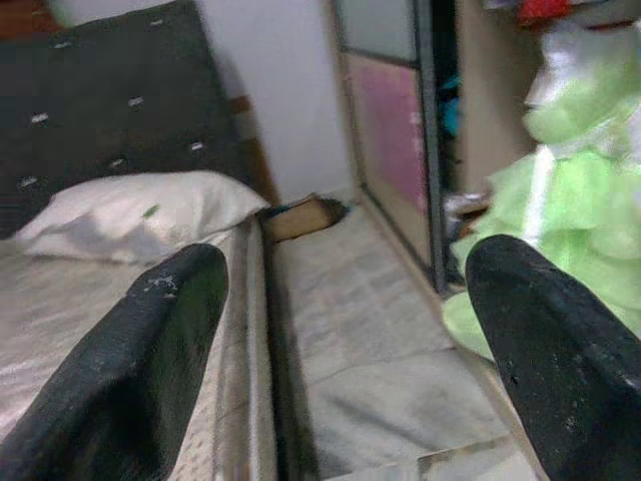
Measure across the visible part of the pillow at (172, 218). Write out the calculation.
Real size ~ 58.4 cm
Endpoints: (26, 224), (252, 215)
Size in pixels = sqrt((252 - 26)**2 + (224 - 215)**2) = 226 px
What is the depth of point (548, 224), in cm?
67.1
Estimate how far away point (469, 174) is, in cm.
101.6
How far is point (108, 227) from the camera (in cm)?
93.0
